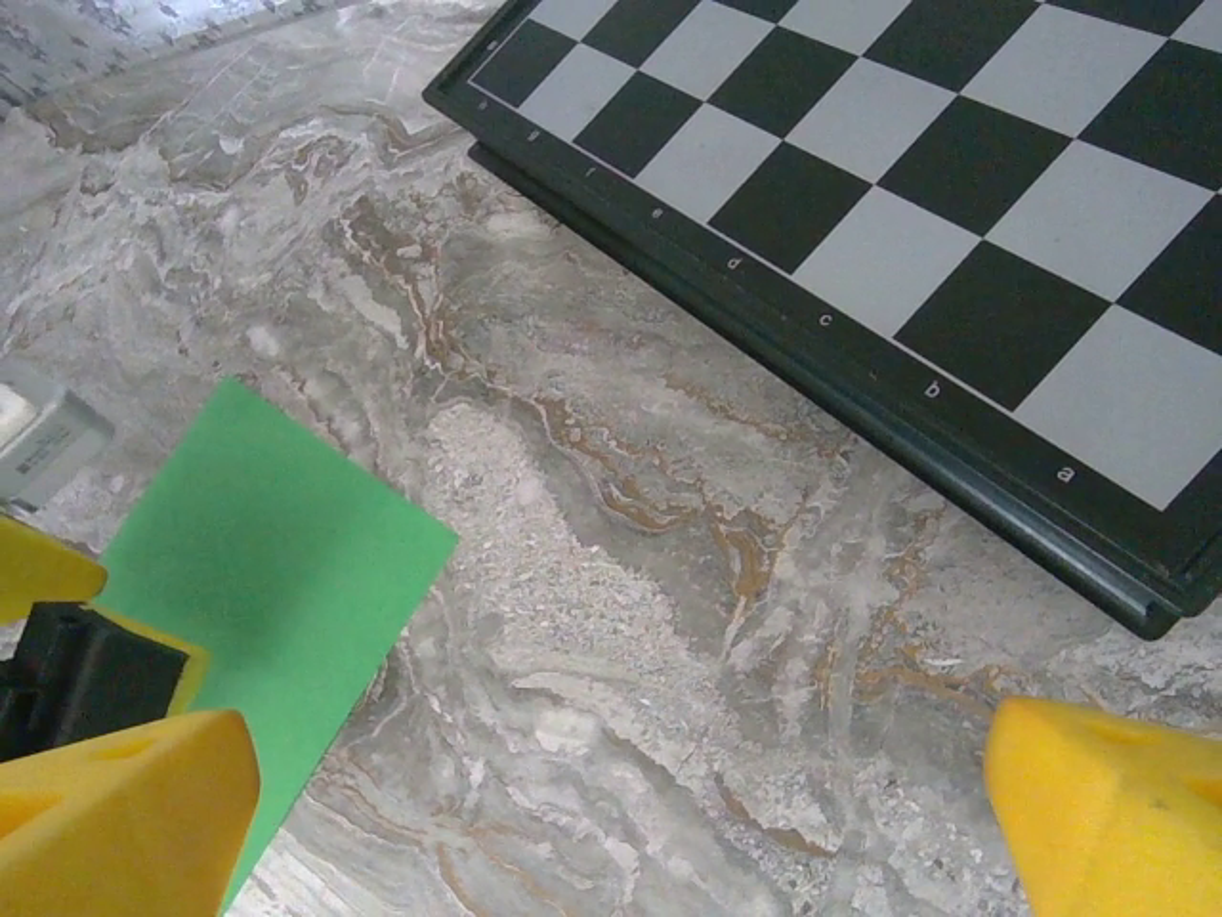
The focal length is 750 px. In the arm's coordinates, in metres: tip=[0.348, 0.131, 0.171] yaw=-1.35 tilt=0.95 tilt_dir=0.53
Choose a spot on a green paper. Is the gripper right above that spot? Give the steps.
Green paper: at (264, 553)
Going straight down, the gripper lands at: (824, 780)
Error right in the image ≈ -0.238 m
Error up in the image ≈ 0.103 m
Image right, in the arm's axes = (cos(yaw), sin(yaw)) = (cos(-1.35), sin(-1.35)) = (0.219, -0.976)
Image up, in the arm's axes = (-sin(yaw), cos(yaw)) = (0.976, 0.219)
Move = error right × image right + error up × image up = -0.238 × (0.219, -0.976) + 0.103 × (0.976, 0.219) = (0.048, 0.255) m
Goal = tip + move = (0.348, 0.131) + (0.048, 0.255) = (0.396, 0.386) m
Distance to move = √(0.048² + 0.255²) = 0.259 m
Lined up (within 0.02 m)? 0.259 ≥ 0.02, so no
